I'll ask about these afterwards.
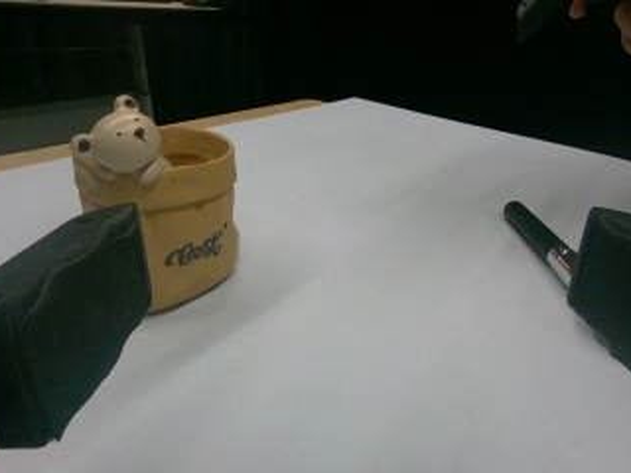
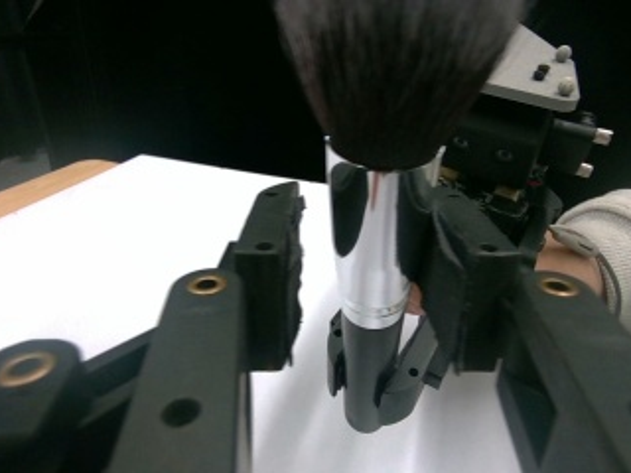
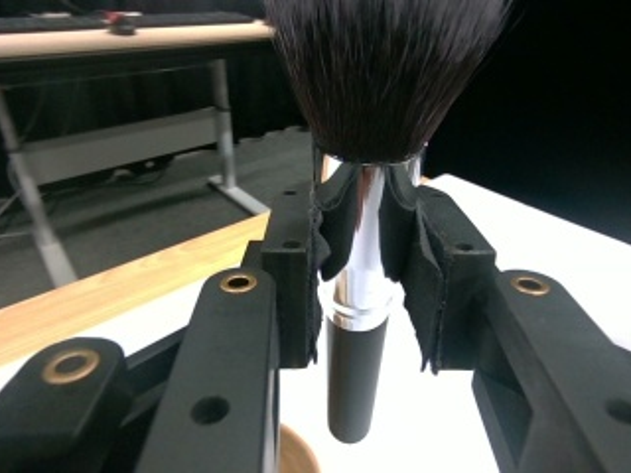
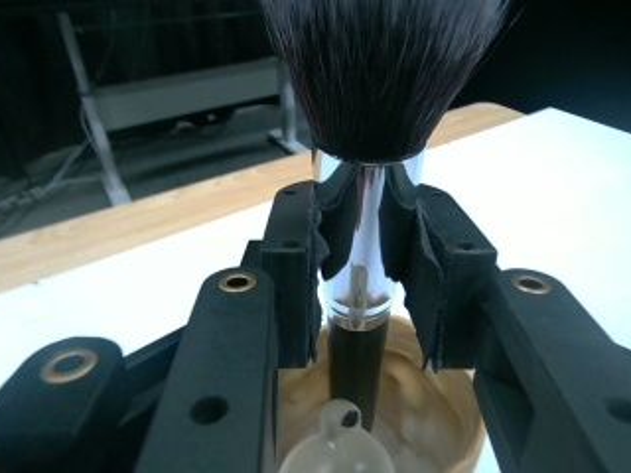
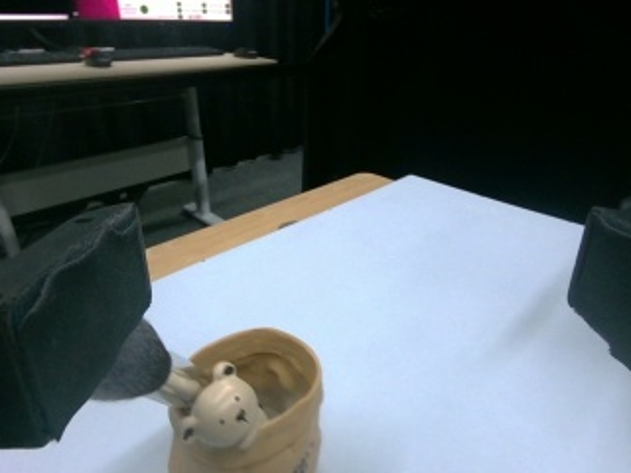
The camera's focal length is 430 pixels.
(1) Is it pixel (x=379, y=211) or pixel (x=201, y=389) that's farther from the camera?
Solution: Pixel (x=379, y=211)
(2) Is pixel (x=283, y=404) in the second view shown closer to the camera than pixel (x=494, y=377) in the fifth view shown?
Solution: Yes
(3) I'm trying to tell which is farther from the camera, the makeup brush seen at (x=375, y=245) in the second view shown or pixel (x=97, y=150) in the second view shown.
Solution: Pixel (x=97, y=150) in the second view shown
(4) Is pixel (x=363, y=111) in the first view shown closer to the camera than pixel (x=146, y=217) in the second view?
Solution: No
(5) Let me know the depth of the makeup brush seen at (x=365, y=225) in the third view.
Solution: ~0.093 meters
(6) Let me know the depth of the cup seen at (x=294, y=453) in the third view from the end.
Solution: ~0.201 meters
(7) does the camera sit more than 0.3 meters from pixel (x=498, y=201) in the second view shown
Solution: No
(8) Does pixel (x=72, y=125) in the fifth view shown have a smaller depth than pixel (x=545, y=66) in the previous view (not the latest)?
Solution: No
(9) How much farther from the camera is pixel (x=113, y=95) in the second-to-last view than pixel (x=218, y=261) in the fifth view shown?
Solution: 1.040 meters
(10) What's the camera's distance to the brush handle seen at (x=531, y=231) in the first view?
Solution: ~0.308 meters
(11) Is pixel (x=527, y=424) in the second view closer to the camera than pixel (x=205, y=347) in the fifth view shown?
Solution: Yes
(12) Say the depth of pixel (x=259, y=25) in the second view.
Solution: ~0.919 meters
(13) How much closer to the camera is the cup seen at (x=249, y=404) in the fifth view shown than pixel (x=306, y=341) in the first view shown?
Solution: 0.034 meters
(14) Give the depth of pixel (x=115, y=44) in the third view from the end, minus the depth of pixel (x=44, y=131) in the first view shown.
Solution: -0.579 meters
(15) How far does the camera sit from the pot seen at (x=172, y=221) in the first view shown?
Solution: ~0.205 meters
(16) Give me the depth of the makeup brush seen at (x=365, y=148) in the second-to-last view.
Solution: ~0.083 meters
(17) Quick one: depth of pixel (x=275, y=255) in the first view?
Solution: ~0.284 meters
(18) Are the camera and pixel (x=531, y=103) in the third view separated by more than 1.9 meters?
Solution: No
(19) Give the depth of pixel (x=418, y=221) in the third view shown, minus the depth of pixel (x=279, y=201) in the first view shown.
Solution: -0.265 meters
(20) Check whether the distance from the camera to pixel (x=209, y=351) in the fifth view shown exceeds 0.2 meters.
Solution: Yes
